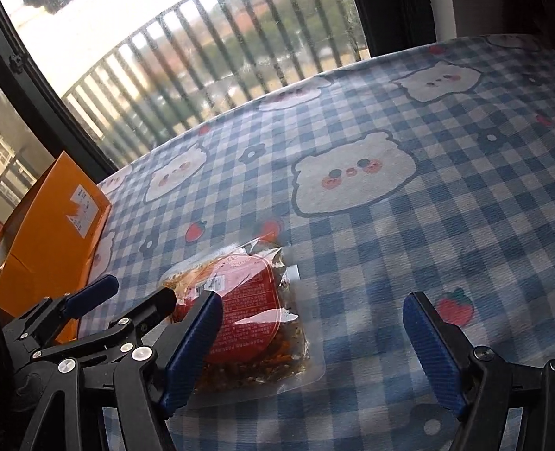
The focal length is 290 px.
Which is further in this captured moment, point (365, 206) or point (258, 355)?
point (365, 206)

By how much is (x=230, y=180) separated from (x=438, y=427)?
26.7cm

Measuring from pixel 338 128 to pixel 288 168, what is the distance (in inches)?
2.54

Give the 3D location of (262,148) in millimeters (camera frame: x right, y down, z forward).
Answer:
(-16, -81, 294)

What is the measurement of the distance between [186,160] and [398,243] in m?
0.291

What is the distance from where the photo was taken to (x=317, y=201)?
0.218 meters

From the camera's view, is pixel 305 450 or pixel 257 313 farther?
pixel 257 313

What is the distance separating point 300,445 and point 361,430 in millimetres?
34

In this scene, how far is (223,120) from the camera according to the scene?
38.2cm

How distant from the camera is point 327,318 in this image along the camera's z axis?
160 millimetres

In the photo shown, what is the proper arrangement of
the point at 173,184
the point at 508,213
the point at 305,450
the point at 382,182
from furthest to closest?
the point at 173,184 → the point at 382,182 → the point at 508,213 → the point at 305,450

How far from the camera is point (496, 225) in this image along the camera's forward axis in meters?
0.142

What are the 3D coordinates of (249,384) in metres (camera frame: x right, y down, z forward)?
(-0.018, 0.091, 0.146)

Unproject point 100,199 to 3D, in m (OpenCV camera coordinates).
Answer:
(-0.267, -0.038, 0.368)

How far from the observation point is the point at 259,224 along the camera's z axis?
0.752ft

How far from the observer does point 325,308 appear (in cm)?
16.4

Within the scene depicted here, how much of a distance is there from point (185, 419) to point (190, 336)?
11.8 centimetres

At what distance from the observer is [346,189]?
21.3 centimetres

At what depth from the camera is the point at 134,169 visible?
42.8 centimetres

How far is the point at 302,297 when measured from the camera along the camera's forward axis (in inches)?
6.89

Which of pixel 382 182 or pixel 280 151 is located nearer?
pixel 382 182

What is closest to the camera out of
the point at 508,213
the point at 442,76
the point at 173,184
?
the point at 508,213

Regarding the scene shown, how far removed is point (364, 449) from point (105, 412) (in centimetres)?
21.8
